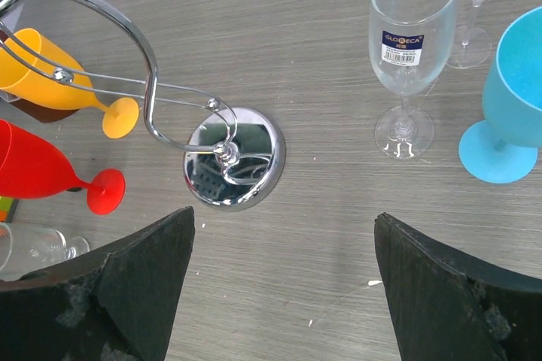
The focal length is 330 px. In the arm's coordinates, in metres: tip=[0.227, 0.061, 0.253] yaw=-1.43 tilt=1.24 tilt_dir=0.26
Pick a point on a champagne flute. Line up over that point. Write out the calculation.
Champagne flute: pixel (413, 24)
Going straight down, the gripper lands at: (354, 263)
Offset right in the picture ≈ 0.072 m
Offset up in the picture ≈ 0.115 m
Picture right, in the arm's axes = (cos(yaw), sin(yaw)) = (cos(-1.43), sin(-1.43)) = (0.140, -0.990)
Picture up, in the arm's axes = (-sin(yaw), cos(yaw)) = (0.990, 0.140)
Move = offset right · picture right + offset up · picture up = 0.072 · (0.140, -0.990) + 0.115 · (0.990, 0.140) = (0.124, -0.055) m
Goal = tip + move = (0.227, 0.061) + (0.124, -0.055) = (0.351, 0.006) m
Length of the move = √(0.124² + (-0.055)²) = 0.136 m
Lined up already (within 0.02 m)? 0.136 ≥ 0.02, so no
